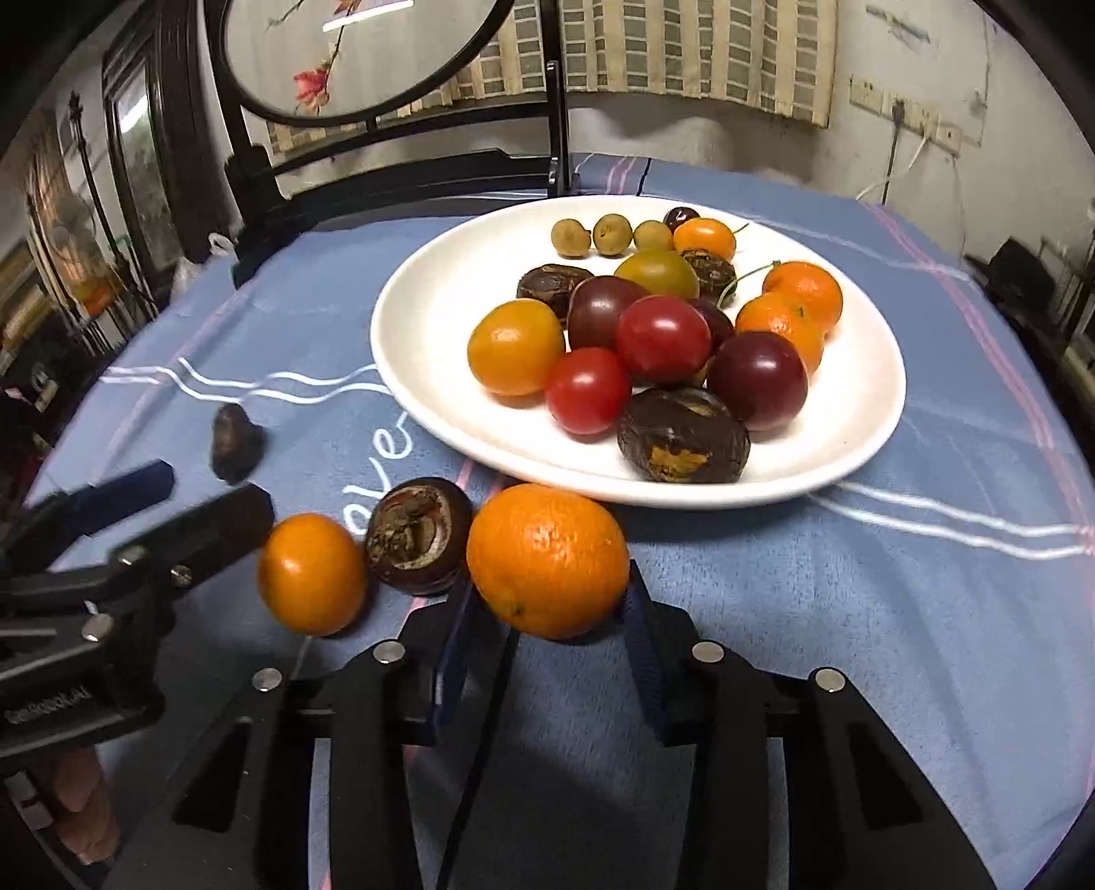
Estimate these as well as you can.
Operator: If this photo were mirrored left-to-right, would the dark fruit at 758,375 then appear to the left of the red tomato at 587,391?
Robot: Yes.
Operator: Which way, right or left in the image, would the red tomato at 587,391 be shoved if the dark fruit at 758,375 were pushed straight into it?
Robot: Left.
